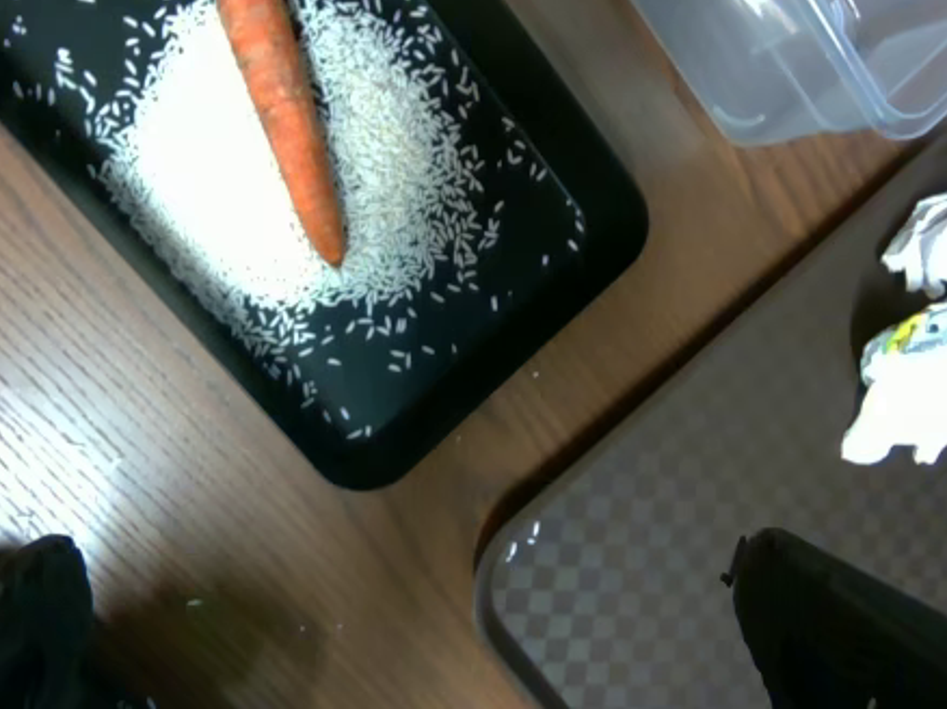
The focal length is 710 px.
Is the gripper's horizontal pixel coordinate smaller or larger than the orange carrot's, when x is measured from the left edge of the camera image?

larger

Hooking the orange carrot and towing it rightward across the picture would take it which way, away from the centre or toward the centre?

toward the centre

